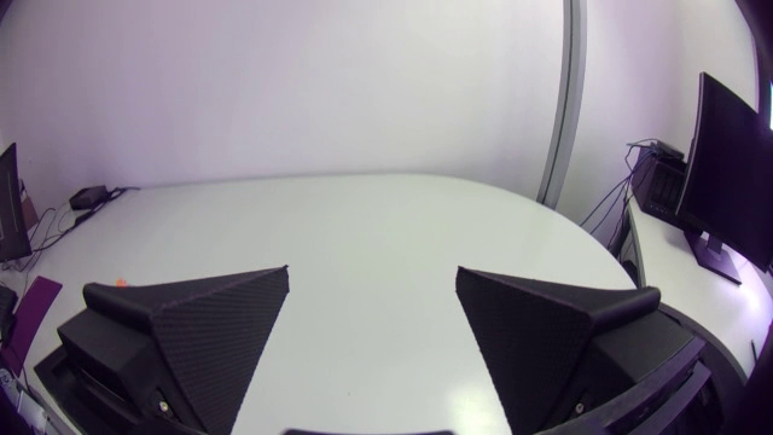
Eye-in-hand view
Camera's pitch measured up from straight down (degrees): 57
